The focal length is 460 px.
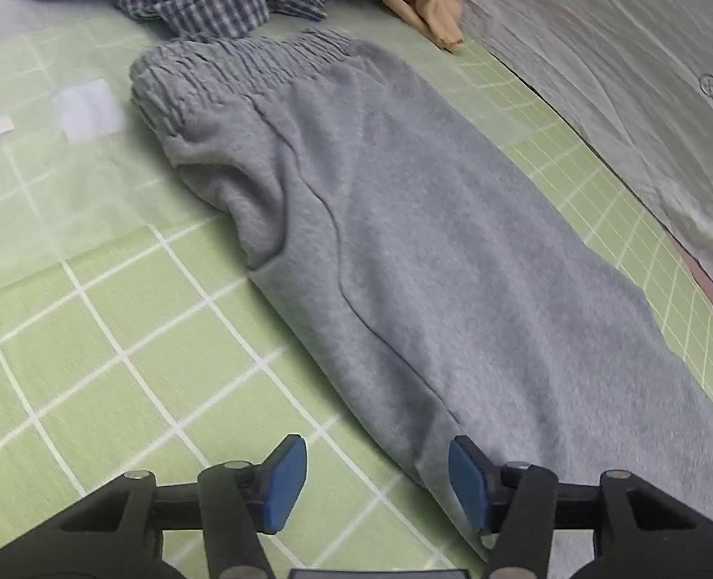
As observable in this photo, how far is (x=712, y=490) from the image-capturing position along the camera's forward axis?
25.1 cm

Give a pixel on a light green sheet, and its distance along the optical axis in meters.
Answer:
(43, 352), 0.154 meters

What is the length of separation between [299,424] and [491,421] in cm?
8.7

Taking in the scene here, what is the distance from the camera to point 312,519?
0.532 ft

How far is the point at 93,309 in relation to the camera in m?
0.17

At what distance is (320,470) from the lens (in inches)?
6.88

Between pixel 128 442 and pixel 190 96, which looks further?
pixel 190 96

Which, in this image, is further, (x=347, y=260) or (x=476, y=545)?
(x=347, y=260)

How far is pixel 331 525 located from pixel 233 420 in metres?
0.06

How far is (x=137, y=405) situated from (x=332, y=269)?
9.9 centimetres

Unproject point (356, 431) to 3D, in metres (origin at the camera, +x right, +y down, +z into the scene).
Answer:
(0.000, 0.061, 0.190)

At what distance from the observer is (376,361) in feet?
0.64

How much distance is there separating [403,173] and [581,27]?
404 millimetres

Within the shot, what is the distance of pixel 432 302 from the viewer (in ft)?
0.74

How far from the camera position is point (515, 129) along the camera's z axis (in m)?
0.43

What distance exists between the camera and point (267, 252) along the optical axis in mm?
205

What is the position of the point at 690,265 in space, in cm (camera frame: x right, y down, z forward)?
(42.0, -4.2, 46.5)

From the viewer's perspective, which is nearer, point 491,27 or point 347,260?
point 347,260
